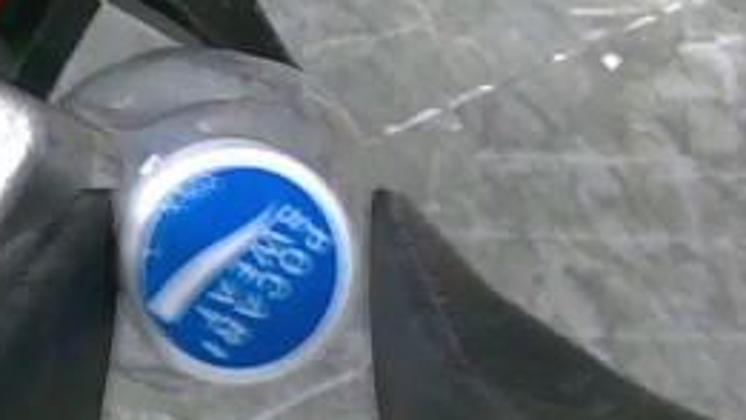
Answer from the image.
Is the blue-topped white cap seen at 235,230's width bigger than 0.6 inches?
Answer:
yes
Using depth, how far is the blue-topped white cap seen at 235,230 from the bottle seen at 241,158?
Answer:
0.3 inches
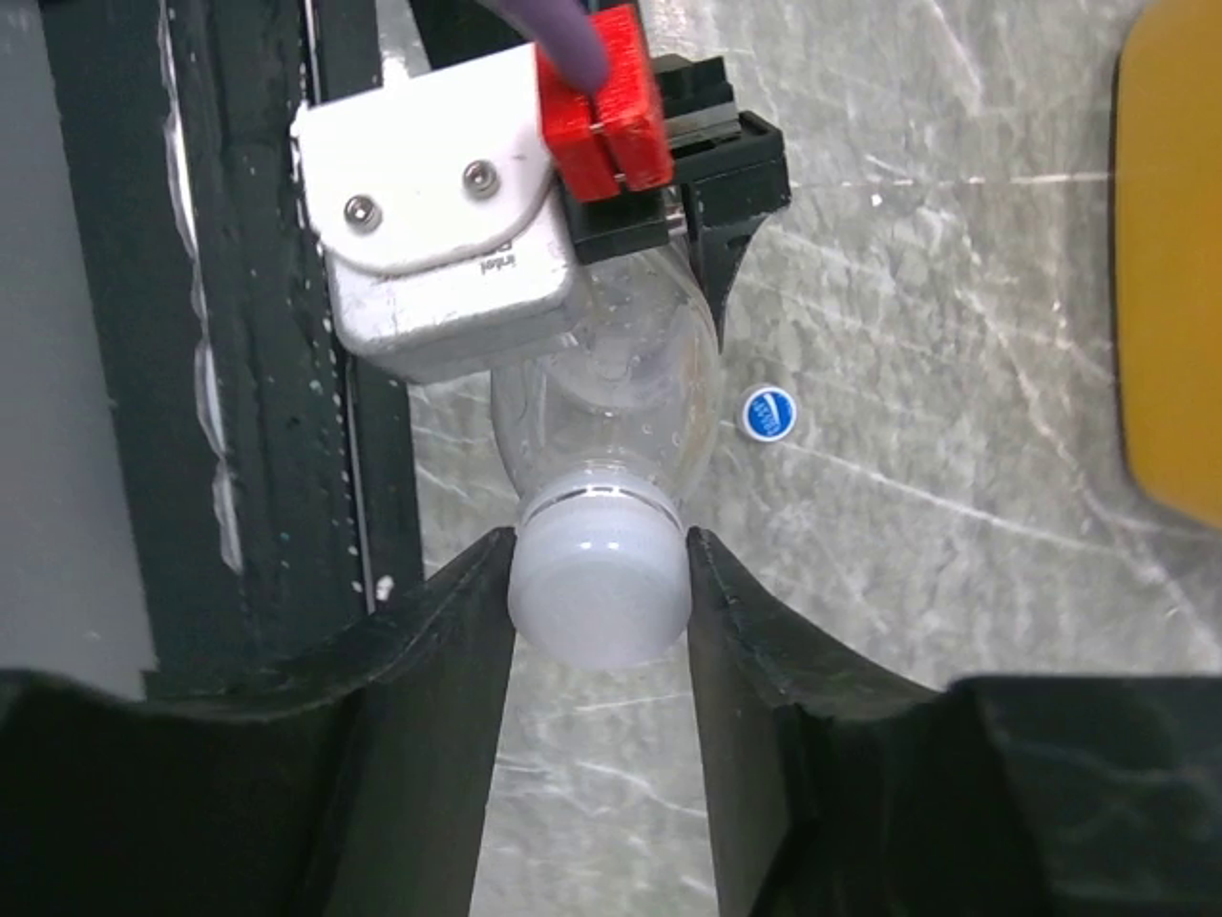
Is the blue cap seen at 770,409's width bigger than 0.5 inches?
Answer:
yes
